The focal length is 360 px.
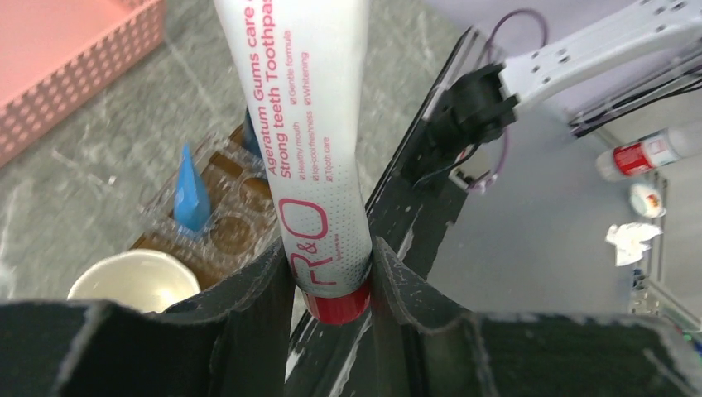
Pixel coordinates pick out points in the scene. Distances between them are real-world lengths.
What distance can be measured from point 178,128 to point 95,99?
90mm

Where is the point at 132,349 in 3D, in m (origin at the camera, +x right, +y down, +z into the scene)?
(-0.026, 0.018, 0.042)

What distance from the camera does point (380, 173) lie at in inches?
20.27

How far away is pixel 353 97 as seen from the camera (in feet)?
0.286

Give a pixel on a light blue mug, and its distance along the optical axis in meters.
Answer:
(136, 280), 0.259 meters

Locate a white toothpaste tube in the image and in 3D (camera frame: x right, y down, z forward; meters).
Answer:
[306,157], at (-0.011, -0.011, 0.092)

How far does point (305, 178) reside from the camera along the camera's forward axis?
0.096 m

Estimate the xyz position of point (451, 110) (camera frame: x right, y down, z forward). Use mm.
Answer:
(139, -124, 489)

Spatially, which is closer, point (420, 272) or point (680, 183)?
point (420, 272)

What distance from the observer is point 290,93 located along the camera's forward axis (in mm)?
82

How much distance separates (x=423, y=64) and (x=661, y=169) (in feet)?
2.100

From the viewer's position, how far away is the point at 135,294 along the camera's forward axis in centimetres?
26.3

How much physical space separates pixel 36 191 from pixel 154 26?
0.217 meters

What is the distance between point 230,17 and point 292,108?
0.90 inches

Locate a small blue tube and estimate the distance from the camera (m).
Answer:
[192,195], 0.245 m

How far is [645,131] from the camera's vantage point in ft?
2.382

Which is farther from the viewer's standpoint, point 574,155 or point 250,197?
point 574,155

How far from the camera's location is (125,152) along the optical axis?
15.47 inches

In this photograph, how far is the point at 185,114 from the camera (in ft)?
1.418

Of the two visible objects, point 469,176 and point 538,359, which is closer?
point 538,359
